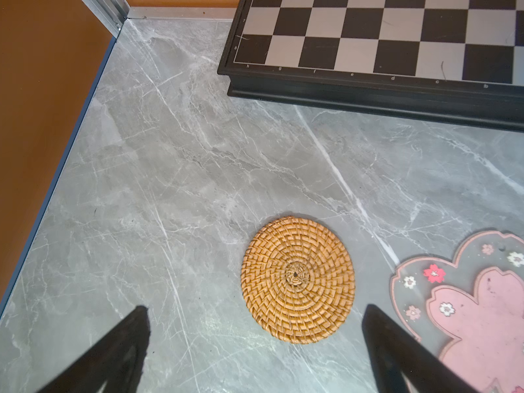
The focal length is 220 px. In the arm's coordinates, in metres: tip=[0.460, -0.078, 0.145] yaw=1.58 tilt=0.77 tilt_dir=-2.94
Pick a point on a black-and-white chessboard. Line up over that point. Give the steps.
Black-and-white chessboard: pixel (487, 41)
Spot straight below the gripper: (277, 287)
Error right in the picture ≈ 0.195 m
Error up in the picture ≈ 0.193 m
Picture right, in the arm's axes = (cos(yaw), sin(yaw)) = (cos(1.58), sin(1.58)) = (-0.009, 1.000)
Picture up, in the arm's axes = (-sin(yaw), cos(yaw)) = (-1.000, -0.009)
Move = error right × picture right + error up × picture up = 0.195 × (-0.009, 1.000) + 0.193 × (-1.000, -0.009) = (-0.195, 0.193) m
Goal = tip + move = (0.460, -0.078) + (-0.195, 0.193) = (0.265, 0.115) m
Distance to move = √((-0.195)² + 0.193²) = 0.274 m
Already lined up (within 0.02 m)? 0.274 ≥ 0.02, so no
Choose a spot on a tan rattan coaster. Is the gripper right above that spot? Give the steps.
Tan rattan coaster: pixel (297, 269)
Spot straight below the gripper: (277, 287)
Error right in the picture ≈ 0.020 m
Error up in the picture ≈ 0.016 m
Picture right, in the arm's axes = (cos(yaw), sin(yaw)) = (cos(1.58), sin(1.58)) = (-0.009, 1.000)
Picture up, in the arm's axes = (-sin(yaw), cos(yaw)) = (-1.000, -0.009)
Move = error right × picture right + error up × picture up = 0.020 × (-0.009, 1.000) + 0.016 × (-1.000, -0.009) = (-0.016, 0.020) m
Goal = tip + move = (0.460, -0.078) + (-0.016, 0.020) = (0.444, -0.058) m
Distance to move = √((-0.016)² + 0.020²) = 0.026 m
Lined up (within 0.02 m)? 0.026 ≥ 0.02, so no
